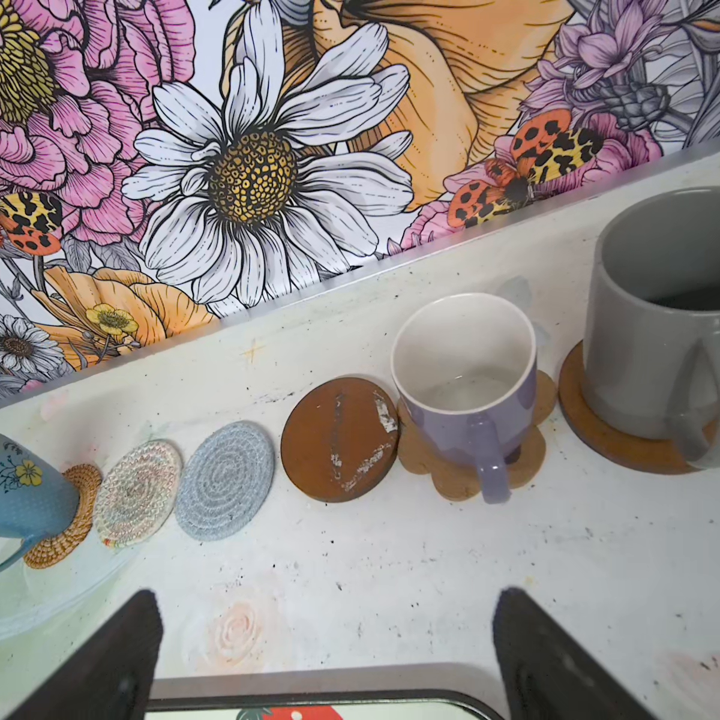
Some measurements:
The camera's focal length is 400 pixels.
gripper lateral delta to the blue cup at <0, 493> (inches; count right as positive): -11
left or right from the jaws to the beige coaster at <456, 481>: right
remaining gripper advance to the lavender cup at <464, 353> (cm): 22
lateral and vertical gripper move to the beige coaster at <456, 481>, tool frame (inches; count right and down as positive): [4, 4]
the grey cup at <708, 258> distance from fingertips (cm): 27
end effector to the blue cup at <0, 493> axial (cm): 22
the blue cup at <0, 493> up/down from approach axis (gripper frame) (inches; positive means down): 6
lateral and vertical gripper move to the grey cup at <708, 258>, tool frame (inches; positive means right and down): [8, -2]
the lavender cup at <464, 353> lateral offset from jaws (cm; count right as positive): 11
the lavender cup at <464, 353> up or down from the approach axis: down
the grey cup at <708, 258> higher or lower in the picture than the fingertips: higher
